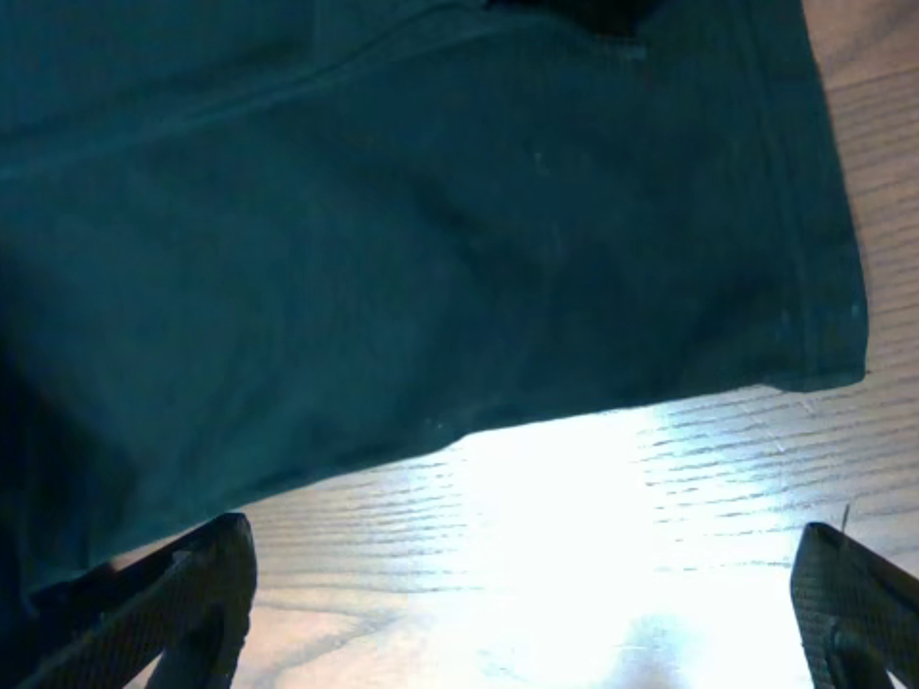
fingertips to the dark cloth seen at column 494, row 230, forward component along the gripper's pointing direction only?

14.0 cm ahead.

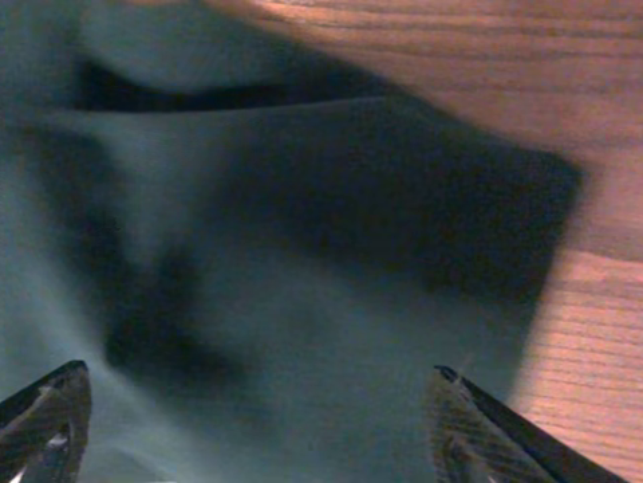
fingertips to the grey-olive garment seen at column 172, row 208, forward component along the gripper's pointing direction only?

8.2 cm ahead.

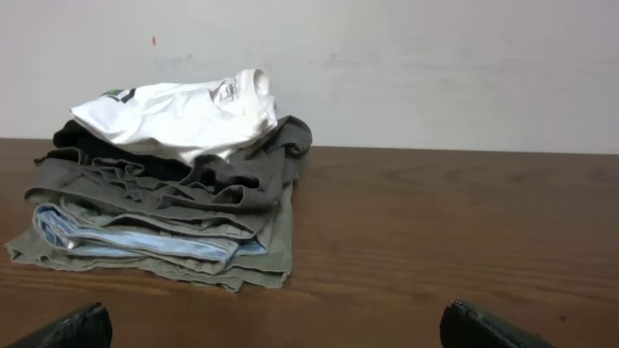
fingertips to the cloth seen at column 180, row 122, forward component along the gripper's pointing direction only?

29.2 cm ahead.

